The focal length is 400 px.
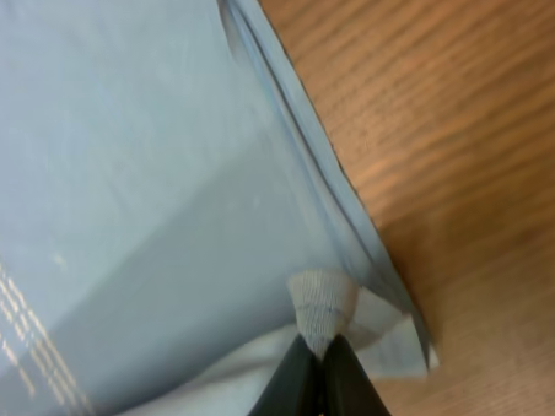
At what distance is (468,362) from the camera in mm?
204

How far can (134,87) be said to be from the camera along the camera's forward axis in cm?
24.3

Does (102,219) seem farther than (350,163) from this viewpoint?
Yes

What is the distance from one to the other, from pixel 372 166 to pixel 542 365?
13.6 centimetres

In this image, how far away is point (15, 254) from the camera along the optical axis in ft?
0.942

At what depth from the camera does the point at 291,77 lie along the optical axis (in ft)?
0.699

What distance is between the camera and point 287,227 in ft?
0.737

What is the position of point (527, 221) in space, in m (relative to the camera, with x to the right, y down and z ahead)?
(0.125, 0.007, 0.186)

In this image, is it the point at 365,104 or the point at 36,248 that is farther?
the point at 36,248

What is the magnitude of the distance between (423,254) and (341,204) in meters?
0.051

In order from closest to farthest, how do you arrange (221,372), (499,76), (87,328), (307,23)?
1. (499,76)
2. (307,23)
3. (221,372)
4. (87,328)

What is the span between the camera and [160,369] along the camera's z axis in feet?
0.866

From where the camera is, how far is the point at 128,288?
263 millimetres

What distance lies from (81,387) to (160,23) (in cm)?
24.2

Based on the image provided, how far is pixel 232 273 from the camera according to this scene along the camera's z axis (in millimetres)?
239

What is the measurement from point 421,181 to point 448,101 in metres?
0.042

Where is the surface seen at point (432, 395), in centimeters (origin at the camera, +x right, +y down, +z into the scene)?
(8.6, 10.4, 21.2)

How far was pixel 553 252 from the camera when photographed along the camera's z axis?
184mm

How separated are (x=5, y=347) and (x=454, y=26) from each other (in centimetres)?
35.5

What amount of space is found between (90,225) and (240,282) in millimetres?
105

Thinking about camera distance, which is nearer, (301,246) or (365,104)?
(365,104)

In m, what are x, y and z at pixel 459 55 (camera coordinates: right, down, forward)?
(0.089, -0.075, 0.187)

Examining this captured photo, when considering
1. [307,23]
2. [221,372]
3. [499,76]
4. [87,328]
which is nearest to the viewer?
[499,76]
